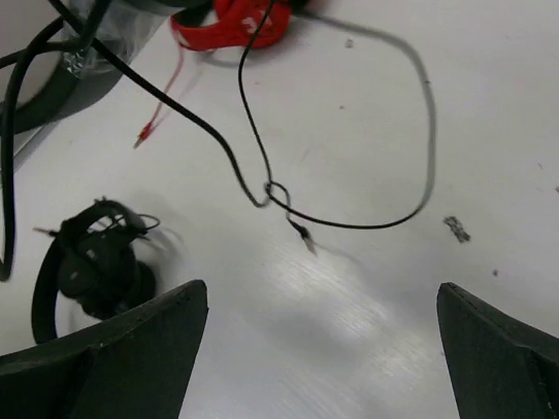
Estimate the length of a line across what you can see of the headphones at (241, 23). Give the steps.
True size ≈ 14.8 cm
Edge pixels: (170, 23), (289, 23)
Size in pixels = 289 - 170 = 119 px
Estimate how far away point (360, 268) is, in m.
0.359
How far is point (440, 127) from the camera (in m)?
0.392
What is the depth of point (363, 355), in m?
0.328
